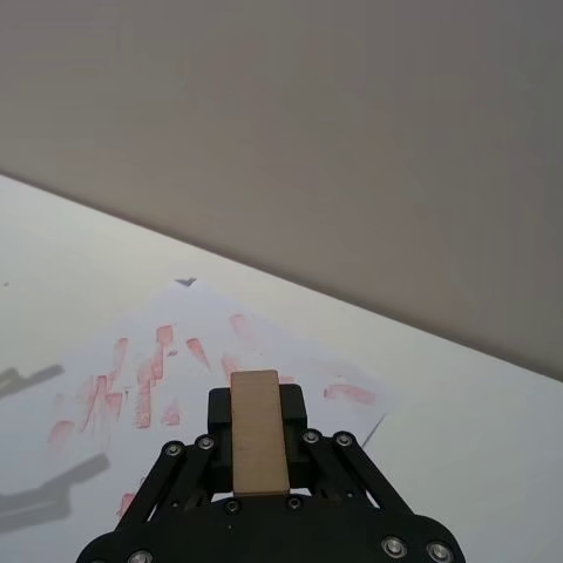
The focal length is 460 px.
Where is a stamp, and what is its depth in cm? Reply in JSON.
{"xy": [258, 446], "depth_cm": 14.2}
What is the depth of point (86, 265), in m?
0.436
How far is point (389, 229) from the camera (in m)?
0.378
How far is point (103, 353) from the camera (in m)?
0.350
